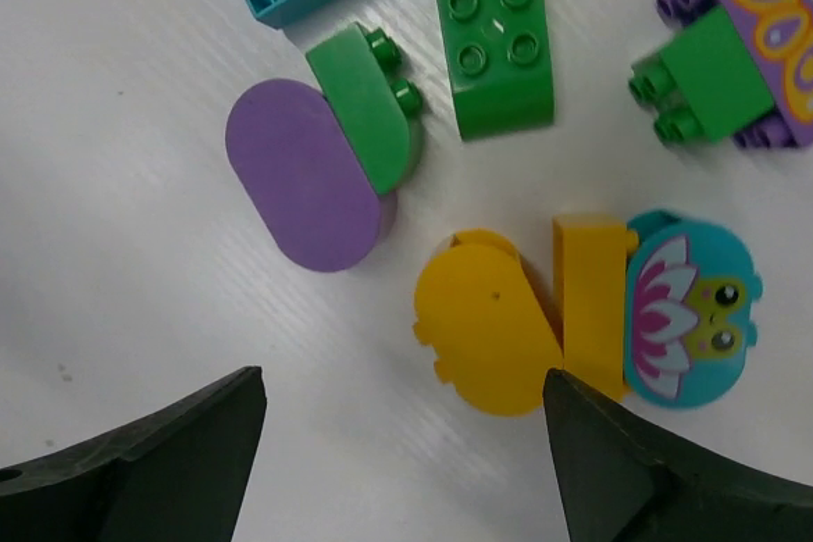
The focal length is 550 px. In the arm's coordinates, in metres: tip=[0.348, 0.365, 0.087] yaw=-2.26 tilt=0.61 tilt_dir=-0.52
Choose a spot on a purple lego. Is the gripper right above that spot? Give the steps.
Purple lego: at (295, 164)
Where the gripper would land: (419, 337)
Offset right in the image: about -0.039 m
Offset up in the image: about 0.056 m
Image right, in the arm's axes = (cos(yaw), sin(yaw)) = (cos(-2.26), sin(-2.26)) = (-0.636, -0.772)
Image up, in the arm's axes = (-sin(yaw), cos(yaw)) = (0.772, -0.636)
Move = offset right * image right + offset up * image up = -0.039 * (-0.636, -0.772) + 0.056 * (0.772, -0.636) = (0.068, -0.006) m
New position = tip + move = (0.348, 0.365) + (0.068, -0.006) = (0.416, 0.359) m
Distance to move = sqrt(0.068^2 + (-0.006)^2) = 0.068 m
Lined up (within 0.02 m)? 0.068 >= 0.02, so no
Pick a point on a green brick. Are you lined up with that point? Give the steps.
Green brick: at (703, 81)
Where the gripper would land: (419, 337)
Offset right in the image: about 0.080 m
Offset up in the image: about 0.079 m
Image right, in the arm's axes = (cos(yaw), sin(yaw)) = (cos(-2.26), sin(-2.26)) = (-0.636, -0.772)
Image up, in the arm's axes = (-sin(yaw), cos(yaw)) = (0.772, -0.636)
Move = offset right * image right + offset up * image up = 0.080 * (-0.636, -0.772) + 0.079 * (0.772, -0.636) = (0.010, -0.112) m
New position = tip + move = (0.348, 0.365) + (0.010, -0.112) = (0.358, 0.253) m
Distance to move = sqrt(0.010^2 + (-0.112)^2) = 0.112 m
Lined up (within 0.02 m)? 0.112 >= 0.02, so no
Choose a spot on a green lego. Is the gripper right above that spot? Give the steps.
Green lego: at (492, 21)
Where the gripper would land: (419, 337)
Offset right in the image: about 0.022 m
Offset up in the image: about 0.098 m
Image right, in the arm's axes = (cos(yaw), sin(yaw)) = (cos(-2.26), sin(-2.26)) = (-0.636, -0.772)
Image up, in the arm's axes = (-sin(yaw), cos(yaw)) = (0.772, -0.636)
Move = offset right * image right + offset up * image up = 0.022 * (-0.636, -0.772) + 0.098 * (0.772, -0.636) = (0.062, -0.079) m
New position = tip + move = (0.348, 0.365) + (0.062, -0.079) = (0.410, 0.286) m
Distance to move = sqrt(0.062^2 + (-0.079)^2) = 0.100 m
Lined up (within 0.02 m)? 0.100 >= 0.02, so no
